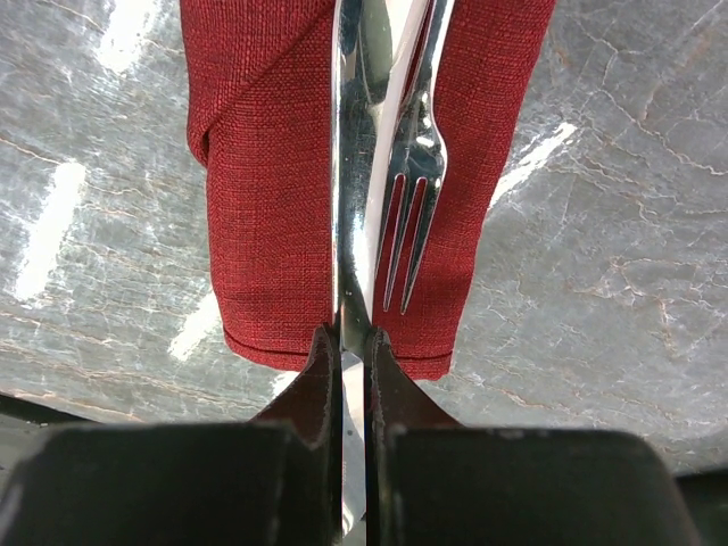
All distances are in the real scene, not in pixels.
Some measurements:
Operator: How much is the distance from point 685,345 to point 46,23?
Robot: That's roughly 28.4 centimeters.
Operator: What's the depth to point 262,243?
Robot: Looks like 13.9 centimeters.
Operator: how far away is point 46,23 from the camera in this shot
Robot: I'd estimate 12.1 centimeters.
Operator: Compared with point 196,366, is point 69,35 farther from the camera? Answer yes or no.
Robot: no
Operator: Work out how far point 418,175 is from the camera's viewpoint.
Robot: Its depth is about 12.9 centimeters.
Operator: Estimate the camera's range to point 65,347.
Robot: Approximately 21.3 centimeters.
